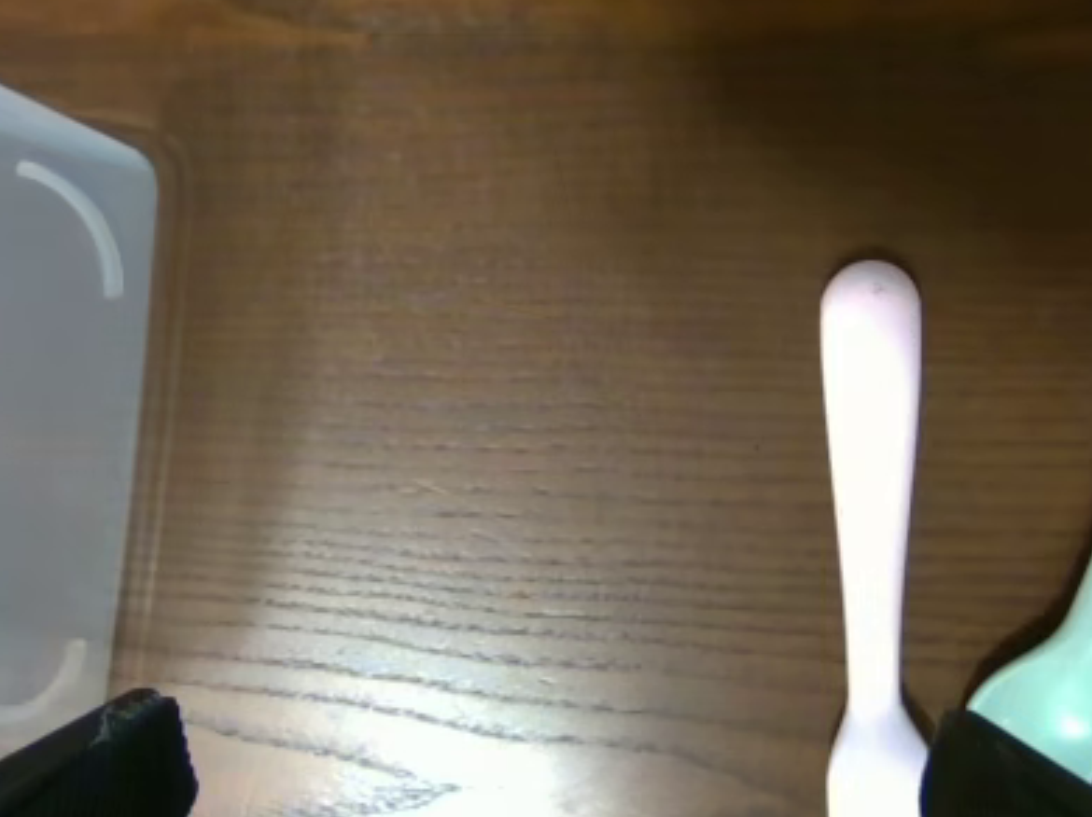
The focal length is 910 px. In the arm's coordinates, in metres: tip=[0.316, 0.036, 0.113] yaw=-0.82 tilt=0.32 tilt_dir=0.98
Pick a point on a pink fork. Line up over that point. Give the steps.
Pink fork: at (872, 560)
Spot straight below the gripper: (585, 526)
Gap right in the picture ~ 0.067 m
Gap up in the picture ~ -0.006 m
Picture right, in the arm's axes = (cos(yaw), sin(yaw)) = (cos(-0.82), sin(-0.82)) = (0.682, -0.731)
Picture up, in the arm's axes = (-sin(yaw), cos(yaw)) = (0.731, 0.682)
Move = gap right * picture right + gap up * picture up = 0.067 * (0.682, -0.731) + (-0.006) * (0.731, 0.682) = (0.041, -0.053) m
New position = tip + move = (0.316, 0.036) + (0.041, -0.053) = (0.357, -0.017) m
Length of the move = sqrt(0.041**2 + (-0.053)**2) = 0.067 m
Lined up before the move (within 0.02 m)? 0.067 >= 0.02, so no
